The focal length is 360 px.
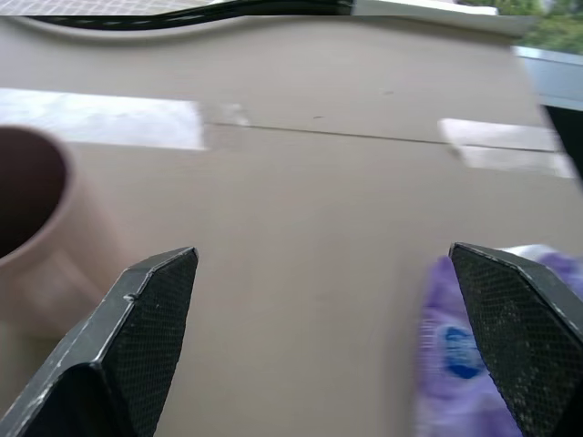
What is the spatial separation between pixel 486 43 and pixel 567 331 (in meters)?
0.42

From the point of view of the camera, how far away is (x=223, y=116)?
1.017 ft

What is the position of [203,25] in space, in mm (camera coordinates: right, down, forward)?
(-87, -204, 375)

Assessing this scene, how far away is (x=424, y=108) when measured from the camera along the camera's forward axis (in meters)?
0.32

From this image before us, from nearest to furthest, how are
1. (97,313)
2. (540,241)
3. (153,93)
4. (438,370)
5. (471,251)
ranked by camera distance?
(97,313) < (471,251) < (438,370) < (540,241) < (153,93)

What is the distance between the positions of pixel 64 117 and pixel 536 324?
351mm

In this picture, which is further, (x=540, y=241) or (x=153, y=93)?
(x=153, y=93)

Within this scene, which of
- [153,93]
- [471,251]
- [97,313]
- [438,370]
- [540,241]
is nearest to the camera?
[97,313]

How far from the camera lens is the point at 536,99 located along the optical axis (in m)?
0.34

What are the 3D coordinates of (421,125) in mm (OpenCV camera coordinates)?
(118, -83, 313)

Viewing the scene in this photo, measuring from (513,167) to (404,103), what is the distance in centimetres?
10.7

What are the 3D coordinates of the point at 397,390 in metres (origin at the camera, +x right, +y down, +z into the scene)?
(0.059, 0.091, 0.192)

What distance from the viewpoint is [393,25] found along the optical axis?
0.39 m

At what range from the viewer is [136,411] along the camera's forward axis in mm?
64

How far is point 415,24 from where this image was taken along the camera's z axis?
1.295 ft

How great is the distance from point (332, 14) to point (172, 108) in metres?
0.22

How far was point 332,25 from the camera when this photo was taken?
1.260 ft

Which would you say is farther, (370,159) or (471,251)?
(370,159)

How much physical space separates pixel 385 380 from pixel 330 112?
0.719ft

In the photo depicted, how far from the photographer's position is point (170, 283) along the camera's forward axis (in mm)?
83

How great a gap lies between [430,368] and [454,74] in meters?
0.29

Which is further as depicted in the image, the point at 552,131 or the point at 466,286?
the point at 552,131

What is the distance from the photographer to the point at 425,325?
0.20 meters
